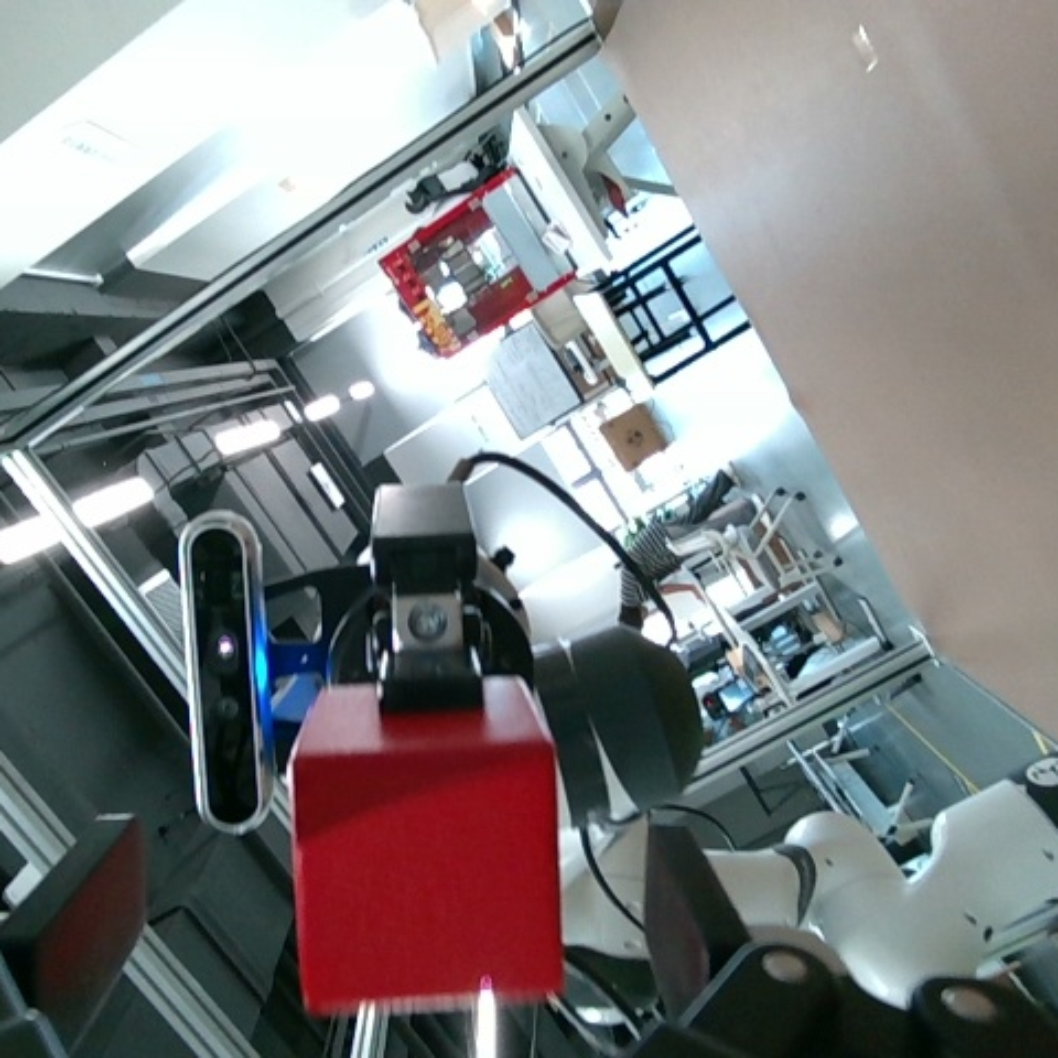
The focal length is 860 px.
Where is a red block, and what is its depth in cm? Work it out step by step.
Position in the image: (422, 814)
Edges: (294, 850), (554, 839)
Span in the image = sqrt((554 - 294)**2 + (850 - 839)**2) = 260 px
Actual span ~ 4.3 cm
Depth = focal length * actual span / span in the image = 860 * 4.3 / 260 = 14.2 cm
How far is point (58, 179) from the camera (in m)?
2.870
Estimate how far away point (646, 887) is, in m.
0.147
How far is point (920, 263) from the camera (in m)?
0.765
